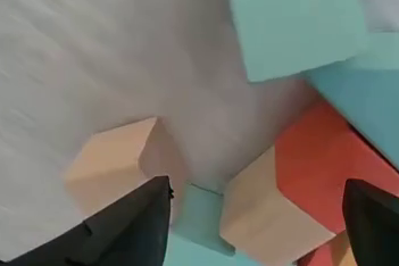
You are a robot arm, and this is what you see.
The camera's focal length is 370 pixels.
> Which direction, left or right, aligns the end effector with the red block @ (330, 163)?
Right.
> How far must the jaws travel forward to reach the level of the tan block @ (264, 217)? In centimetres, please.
Roughly 1.2 cm.
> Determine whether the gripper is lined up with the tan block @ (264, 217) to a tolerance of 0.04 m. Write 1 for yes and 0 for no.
1
